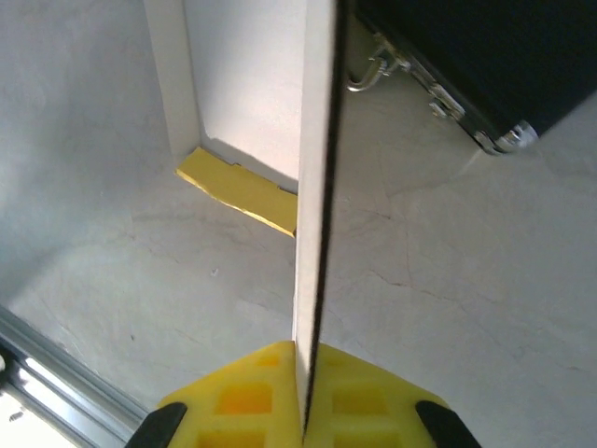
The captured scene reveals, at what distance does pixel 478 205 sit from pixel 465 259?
0.042m

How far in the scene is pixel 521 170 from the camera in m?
0.262

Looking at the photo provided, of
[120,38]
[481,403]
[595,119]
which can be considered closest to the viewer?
[595,119]

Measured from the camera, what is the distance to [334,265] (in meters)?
0.303

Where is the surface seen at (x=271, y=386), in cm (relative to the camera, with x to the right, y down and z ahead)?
(-0.4, 3.1, 7.1)

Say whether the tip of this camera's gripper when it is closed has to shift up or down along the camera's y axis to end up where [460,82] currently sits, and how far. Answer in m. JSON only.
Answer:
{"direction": "up", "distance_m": 0.117}

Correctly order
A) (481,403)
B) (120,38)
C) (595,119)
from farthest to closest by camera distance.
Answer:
(120,38) > (481,403) > (595,119)

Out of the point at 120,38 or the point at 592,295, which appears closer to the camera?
the point at 592,295

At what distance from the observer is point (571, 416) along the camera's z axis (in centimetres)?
27.1

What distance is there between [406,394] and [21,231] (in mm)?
440

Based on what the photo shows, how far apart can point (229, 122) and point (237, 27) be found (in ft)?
0.224

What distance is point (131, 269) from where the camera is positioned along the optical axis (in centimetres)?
35.2

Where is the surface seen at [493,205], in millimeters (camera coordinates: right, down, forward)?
(148, -14, 269)

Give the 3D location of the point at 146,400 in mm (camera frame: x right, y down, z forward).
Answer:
(-147, 176, 364)

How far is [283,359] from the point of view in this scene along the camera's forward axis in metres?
0.081

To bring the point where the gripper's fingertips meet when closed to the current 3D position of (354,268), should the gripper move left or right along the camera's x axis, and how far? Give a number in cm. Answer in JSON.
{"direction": "right", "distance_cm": 4.8}

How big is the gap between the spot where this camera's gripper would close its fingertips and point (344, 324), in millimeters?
222

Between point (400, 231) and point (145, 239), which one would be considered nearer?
point (400, 231)

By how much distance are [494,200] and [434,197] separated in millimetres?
43

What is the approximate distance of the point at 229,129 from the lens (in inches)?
11.25

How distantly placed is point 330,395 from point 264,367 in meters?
0.015

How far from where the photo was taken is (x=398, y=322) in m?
0.295

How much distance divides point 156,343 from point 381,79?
312mm

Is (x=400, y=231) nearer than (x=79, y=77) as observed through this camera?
Yes

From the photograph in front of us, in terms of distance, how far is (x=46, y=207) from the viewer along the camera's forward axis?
0.370 metres

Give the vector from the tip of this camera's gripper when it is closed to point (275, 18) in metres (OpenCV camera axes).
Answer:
(-0.013, -0.160, 0.128)

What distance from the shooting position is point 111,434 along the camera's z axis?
0.377 m
